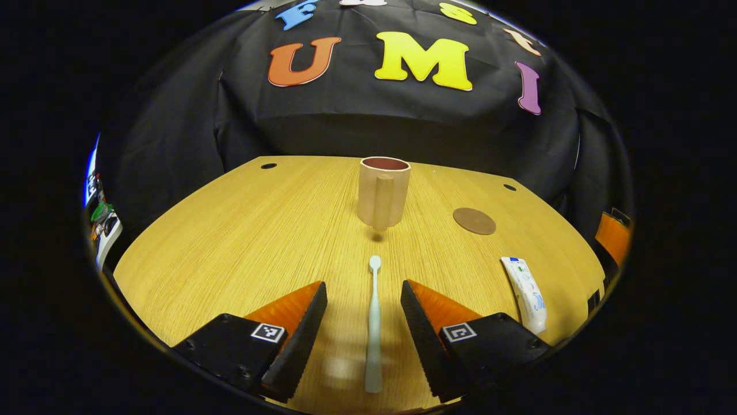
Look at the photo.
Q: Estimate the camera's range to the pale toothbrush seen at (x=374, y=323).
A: Approximately 13.6 centimetres
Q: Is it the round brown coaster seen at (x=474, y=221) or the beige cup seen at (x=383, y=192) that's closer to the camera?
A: The beige cup
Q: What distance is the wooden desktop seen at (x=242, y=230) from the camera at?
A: Approximately 23.7 centimetres
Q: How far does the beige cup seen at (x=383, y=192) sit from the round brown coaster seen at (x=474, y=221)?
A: Approximately 20.6 centimetres
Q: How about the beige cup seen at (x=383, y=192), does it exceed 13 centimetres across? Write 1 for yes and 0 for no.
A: 0
